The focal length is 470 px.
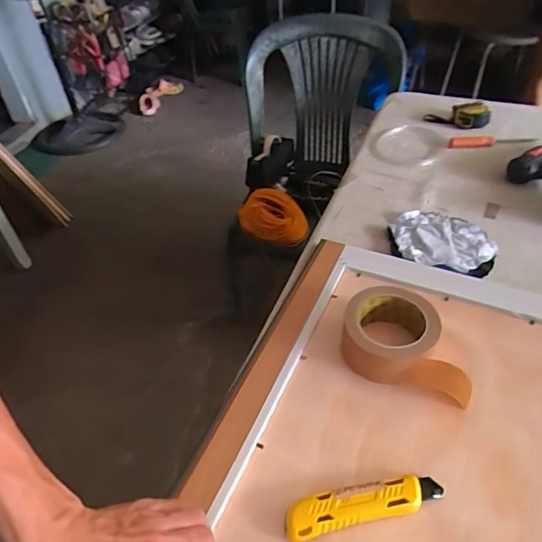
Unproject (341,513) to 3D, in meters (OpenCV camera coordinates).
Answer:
(0.063, 0.218, 0.424)

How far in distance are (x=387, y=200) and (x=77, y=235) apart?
1649mm

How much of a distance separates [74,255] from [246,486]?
1787 millimetres

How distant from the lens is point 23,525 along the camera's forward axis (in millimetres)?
335

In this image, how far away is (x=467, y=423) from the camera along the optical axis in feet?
1.637

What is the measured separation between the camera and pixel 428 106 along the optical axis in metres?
1.021

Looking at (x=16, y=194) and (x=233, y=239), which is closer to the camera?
(x=233, y=239)

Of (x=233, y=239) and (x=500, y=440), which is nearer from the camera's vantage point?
(x=500, y=440)

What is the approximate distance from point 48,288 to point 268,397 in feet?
5.774

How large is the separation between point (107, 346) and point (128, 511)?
1333 millimetres

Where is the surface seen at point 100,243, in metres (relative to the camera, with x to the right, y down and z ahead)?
(-0.771, -0.122, 2.134)

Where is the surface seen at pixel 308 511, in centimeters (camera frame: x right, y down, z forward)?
(3.4, 21.5, 42.2)

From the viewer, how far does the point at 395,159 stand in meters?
0.915

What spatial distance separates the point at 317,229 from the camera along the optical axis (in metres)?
0.767

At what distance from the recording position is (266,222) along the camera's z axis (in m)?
1.317

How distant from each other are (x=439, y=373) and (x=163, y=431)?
1032 millimetres

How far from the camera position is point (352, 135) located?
2.589 meters

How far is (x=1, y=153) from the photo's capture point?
5.981ft

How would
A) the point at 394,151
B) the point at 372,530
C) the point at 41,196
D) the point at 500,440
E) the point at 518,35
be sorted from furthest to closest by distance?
1. the point at 41,196
2. the point at 518,35
3. the point at 394,151
4. the point at 500,440
5. the point at 372,530

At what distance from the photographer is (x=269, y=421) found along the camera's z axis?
0.519 meters

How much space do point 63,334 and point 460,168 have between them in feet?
4.734

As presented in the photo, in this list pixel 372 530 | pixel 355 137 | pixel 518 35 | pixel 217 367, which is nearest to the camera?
pixel 372 530
